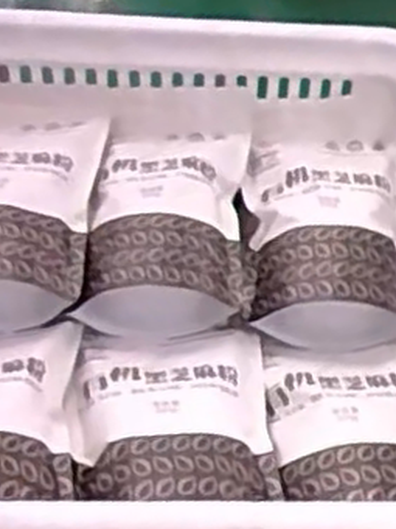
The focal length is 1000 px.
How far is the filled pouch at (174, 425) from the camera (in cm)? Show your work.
Edge pixels: (69, 414), (266, 414)
Actual size ≈ 11.7 cm
Apparent size = 266 - 69 = 197 px
Distance = focal length · actual size / apparent size = 1000 · 11.7 / 197 = 59.4 cm
